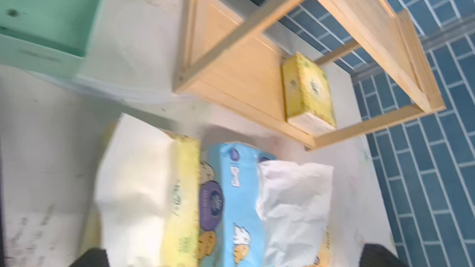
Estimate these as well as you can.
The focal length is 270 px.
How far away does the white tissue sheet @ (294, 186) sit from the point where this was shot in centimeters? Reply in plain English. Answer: In this image, the depth of the white tissue sheet @ (294, 186) is roughly 32.9 cm.
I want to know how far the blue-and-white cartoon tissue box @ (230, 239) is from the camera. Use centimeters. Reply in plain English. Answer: The distance between the lens and the blue-and-white cartoon tissue box @ (230, 239) is 27.3 cm.
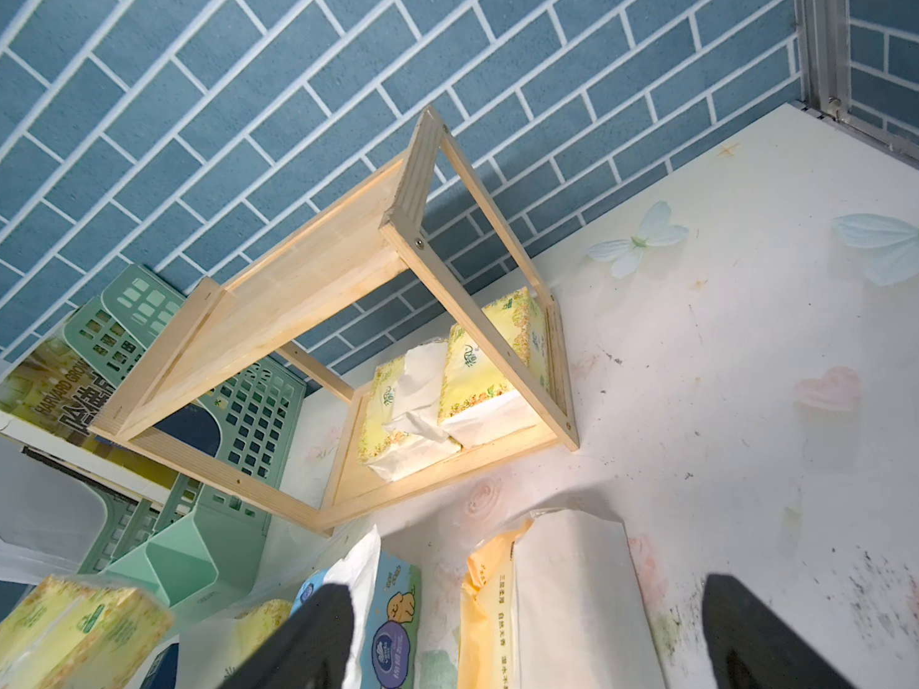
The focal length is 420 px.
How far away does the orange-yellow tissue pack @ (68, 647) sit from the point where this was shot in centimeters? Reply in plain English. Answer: In this image, the depth of the orange-yellow tissue pack @ (68, 647) is roughly 24.8 cm.
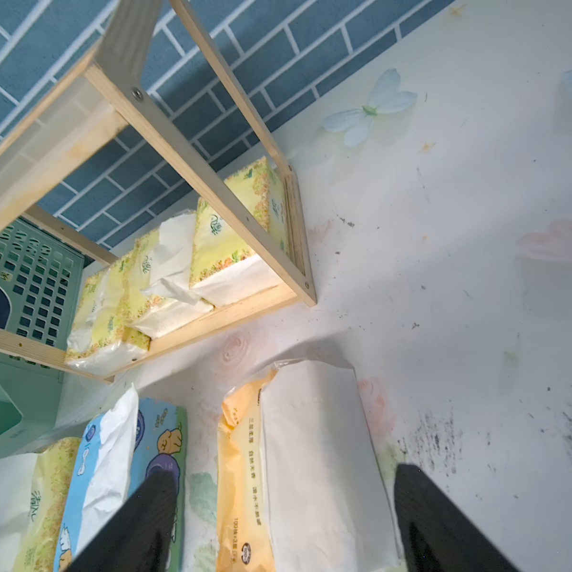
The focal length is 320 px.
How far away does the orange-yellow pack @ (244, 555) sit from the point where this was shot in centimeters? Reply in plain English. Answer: In this image, the depth of the orange-yellow pack @ (244, 555) is roughly 21.8 cm.
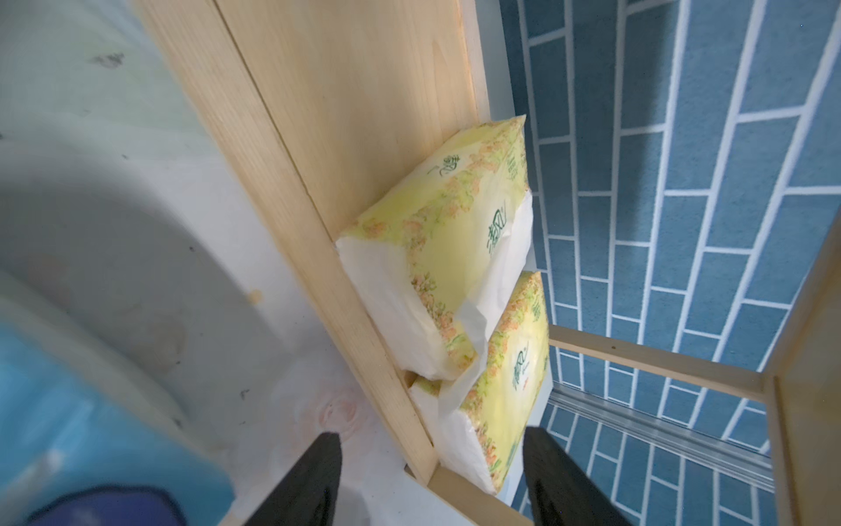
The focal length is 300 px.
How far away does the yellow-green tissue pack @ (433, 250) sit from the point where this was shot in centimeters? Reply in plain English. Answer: In this image, the depth of the yellow-green tissue pack @ (433, 250) is roughly 12.6 cm.
